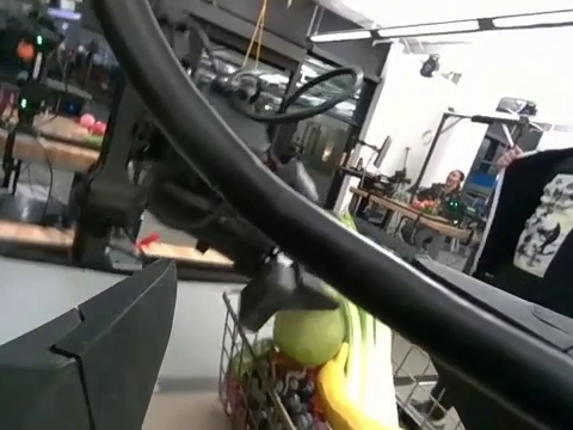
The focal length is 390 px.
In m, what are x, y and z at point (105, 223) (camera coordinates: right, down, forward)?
(-0.288, 0.014, 0.602)

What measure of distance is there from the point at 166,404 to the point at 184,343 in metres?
0.12

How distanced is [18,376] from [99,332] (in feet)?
0.06

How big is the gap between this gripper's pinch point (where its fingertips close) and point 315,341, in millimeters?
322

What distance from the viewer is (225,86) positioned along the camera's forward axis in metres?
0.32

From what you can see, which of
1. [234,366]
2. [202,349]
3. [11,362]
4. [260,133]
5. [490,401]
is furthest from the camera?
[202,349]

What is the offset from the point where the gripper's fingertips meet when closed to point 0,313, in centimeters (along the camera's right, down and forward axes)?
(-34.7, 10.0, 33.3)

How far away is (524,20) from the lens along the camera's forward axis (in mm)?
2652

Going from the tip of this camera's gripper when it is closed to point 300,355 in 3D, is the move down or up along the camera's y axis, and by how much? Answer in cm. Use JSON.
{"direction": "down", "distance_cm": 12.8}

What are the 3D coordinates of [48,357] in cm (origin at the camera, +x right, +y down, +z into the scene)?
(-3.6, 2.1, 5.6)

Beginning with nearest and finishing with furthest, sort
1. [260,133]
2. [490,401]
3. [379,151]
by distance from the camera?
[490,401], [260,133], [379,151]

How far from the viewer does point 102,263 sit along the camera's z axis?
0.61m

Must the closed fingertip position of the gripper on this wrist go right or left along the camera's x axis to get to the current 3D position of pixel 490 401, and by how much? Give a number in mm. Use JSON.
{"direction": "right", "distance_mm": 34}

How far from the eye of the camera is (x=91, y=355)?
6.1cm

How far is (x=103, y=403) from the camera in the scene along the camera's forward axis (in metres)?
0.07

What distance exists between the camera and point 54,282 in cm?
54.3

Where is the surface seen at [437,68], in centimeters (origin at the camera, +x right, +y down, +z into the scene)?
(172.2, -167.4, 451.3)

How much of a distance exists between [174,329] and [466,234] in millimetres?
3367

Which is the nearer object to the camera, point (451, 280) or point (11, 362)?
point (11, 362)

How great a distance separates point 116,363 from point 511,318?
0.07m

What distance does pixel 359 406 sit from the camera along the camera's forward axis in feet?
1.27

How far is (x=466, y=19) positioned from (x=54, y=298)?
132.79 inches

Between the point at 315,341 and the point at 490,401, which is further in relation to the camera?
the point at 315,341

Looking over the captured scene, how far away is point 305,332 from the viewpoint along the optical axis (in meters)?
0.41

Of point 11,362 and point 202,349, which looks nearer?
point 11,362

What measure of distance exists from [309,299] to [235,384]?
0.12m

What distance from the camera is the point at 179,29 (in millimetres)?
450
